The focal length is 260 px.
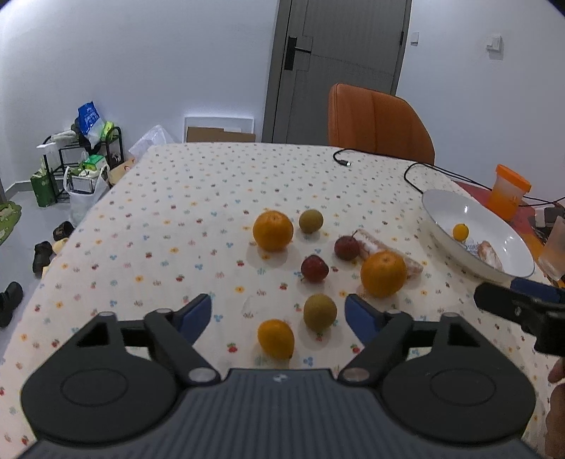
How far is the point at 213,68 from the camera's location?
135.7 cm

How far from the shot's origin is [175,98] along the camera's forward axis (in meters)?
1.43

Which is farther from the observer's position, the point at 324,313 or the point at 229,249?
the point at 229,249

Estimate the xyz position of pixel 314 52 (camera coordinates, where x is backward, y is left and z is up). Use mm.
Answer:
(-1352, -219, 1158)

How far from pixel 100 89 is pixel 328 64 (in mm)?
1542

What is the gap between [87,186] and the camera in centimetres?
123.3

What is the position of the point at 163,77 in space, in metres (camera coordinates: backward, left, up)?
(-1.329, 0.741, 1.006)

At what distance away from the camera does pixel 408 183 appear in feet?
1.52

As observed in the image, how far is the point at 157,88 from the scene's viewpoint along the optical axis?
136.3 cm

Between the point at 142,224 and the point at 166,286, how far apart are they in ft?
0.33

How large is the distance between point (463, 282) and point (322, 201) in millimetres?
214

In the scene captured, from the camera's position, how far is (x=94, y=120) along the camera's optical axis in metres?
1.28

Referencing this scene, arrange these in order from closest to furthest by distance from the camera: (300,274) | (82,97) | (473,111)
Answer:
(300,274), (473,111), (82,97)

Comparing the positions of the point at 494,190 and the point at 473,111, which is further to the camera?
the point at 473,111

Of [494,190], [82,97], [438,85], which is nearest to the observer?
[494,190]

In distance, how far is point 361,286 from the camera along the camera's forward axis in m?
0.23

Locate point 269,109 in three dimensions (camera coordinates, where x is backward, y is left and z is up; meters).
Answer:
(-1.557, 0.067, 0.815)

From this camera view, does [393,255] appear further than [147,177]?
No

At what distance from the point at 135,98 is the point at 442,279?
1.86m

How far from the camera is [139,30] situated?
108.8 centimetres

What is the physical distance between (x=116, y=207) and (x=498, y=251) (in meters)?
0.55

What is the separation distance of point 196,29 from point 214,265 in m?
1.66

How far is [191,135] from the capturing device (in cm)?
154.0
